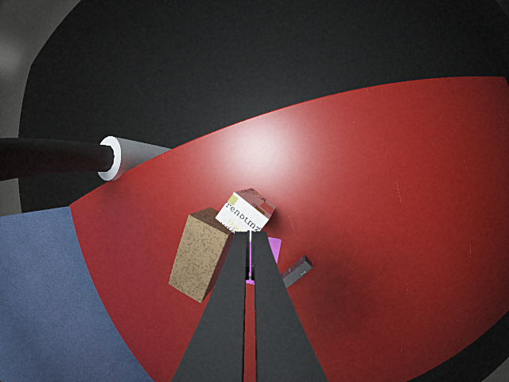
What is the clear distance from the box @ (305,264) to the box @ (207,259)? 8.6 cm
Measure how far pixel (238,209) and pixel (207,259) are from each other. 8.8 cm
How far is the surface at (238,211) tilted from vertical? 90°
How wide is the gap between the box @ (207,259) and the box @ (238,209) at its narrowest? 1.6 cm
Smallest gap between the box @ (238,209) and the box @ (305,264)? 7.8 cm
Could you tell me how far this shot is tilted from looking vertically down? 11°
